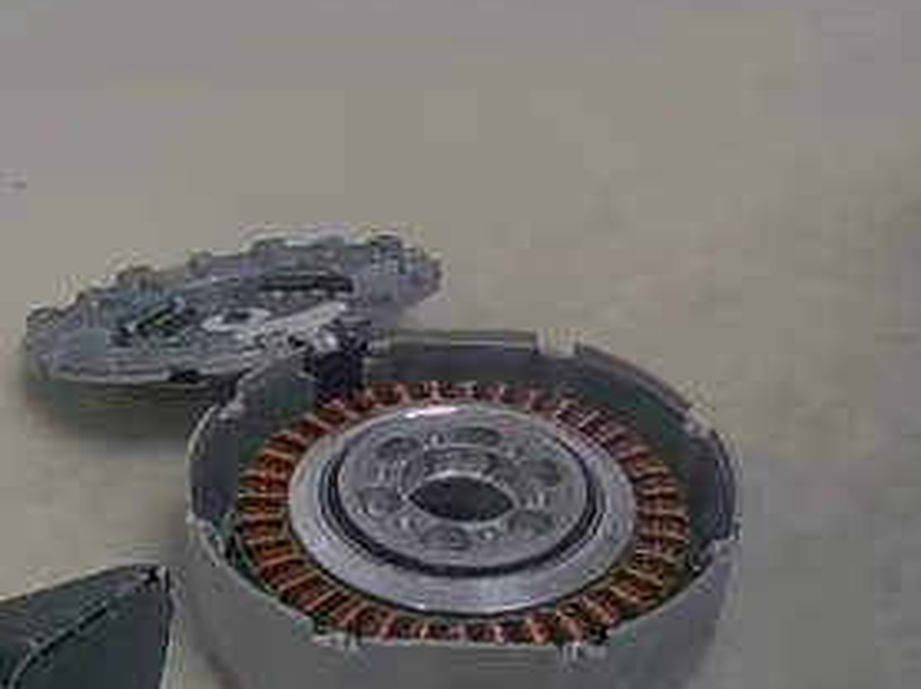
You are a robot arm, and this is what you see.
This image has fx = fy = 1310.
What does the silver spoked hub near (432,505) measure across?
=> Somewhere near 0.058 m.
